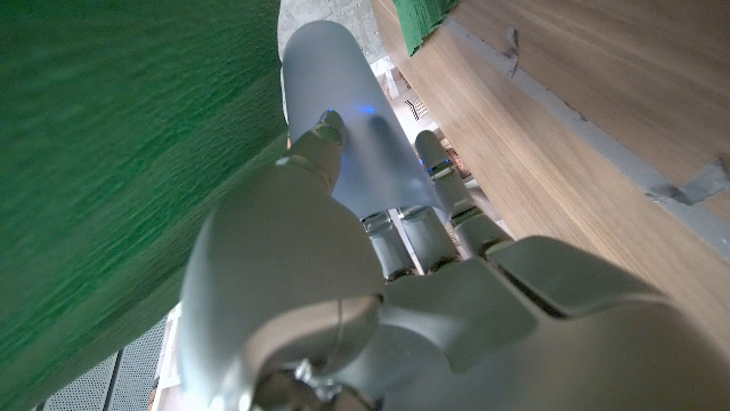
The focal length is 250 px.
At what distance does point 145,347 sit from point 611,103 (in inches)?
68.04

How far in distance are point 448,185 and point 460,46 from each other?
288 millimetres

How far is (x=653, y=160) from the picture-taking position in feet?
0.51

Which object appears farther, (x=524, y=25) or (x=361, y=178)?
(x=524, y=25)

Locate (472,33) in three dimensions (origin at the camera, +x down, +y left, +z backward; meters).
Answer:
(-0.186, -0.129, -0.288)

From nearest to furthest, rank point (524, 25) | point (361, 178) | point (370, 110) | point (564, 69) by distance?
point (361, 178)
point (370, 110)
point (564, 69)
point (524, 25)

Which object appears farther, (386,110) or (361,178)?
(386,110)

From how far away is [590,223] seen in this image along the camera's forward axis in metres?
0.23

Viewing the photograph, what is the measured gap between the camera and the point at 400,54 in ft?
2.11

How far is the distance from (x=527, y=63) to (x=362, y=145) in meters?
0.20

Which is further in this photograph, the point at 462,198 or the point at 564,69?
the point at 564,69

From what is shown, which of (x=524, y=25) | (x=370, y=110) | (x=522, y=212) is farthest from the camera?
(x=522, y=212)

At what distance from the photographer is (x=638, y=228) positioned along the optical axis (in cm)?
18.4

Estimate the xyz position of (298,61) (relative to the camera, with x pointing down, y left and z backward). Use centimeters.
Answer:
(-9.3, 4.1, -17.0)

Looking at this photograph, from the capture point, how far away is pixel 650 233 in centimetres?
17.6

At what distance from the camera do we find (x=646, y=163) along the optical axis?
15.8 centimetres

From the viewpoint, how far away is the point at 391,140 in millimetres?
130

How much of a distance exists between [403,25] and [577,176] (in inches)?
15.31

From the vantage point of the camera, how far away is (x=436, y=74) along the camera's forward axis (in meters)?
0.46

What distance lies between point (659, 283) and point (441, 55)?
0.36m

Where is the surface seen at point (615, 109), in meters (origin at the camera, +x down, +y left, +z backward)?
(-0.061, -0.164, -0.163)

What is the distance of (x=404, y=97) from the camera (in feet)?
2.26

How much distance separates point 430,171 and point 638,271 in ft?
0.67
